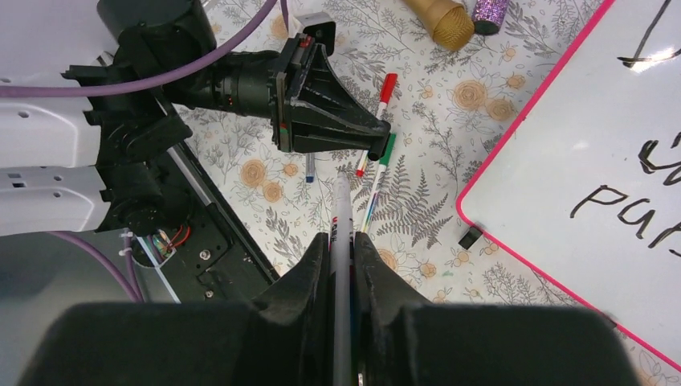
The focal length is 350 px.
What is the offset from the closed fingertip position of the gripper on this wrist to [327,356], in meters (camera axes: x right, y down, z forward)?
(-0.003, 0.022, -0.062)

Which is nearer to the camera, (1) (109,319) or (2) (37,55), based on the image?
(1) (109,319)

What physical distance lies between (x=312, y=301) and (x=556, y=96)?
0.932 ft

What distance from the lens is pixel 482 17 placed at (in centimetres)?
40.4

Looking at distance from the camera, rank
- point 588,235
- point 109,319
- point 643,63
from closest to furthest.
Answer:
1. point 109,319
2. point 643,63
3. point 588,235

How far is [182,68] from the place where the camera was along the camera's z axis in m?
0.27

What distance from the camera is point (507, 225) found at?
0.36 meters

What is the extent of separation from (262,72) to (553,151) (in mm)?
263

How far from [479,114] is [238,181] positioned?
1.084ft

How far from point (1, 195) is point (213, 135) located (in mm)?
258

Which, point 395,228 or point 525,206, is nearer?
point 525,206

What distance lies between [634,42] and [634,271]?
7.86 inches

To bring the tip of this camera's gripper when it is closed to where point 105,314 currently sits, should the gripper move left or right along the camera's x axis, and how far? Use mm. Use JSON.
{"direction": "left", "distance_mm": 23}

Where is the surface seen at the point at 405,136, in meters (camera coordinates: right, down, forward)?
(0.079, -0.077, 0.442)

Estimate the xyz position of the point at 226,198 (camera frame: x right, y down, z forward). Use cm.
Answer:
(-16.6, 0.2, 49.0)

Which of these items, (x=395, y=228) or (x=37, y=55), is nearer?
(x=395, y=228)

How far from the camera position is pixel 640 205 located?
0.28 m

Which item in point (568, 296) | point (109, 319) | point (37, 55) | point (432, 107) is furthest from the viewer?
point (37, 55)

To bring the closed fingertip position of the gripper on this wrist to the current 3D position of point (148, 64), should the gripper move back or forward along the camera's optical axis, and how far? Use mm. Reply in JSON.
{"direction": "forward", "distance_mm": 116}

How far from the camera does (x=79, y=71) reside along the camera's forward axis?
0.28m

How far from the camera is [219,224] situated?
1.594 feet

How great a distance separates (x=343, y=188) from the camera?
0.16 metres

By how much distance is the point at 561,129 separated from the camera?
0.29m

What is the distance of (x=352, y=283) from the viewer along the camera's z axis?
0.11m

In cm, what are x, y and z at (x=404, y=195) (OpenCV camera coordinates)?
(7.6, -0.1, 43.4)

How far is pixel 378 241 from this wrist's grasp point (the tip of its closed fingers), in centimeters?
29.0

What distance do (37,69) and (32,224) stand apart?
37.0 cm
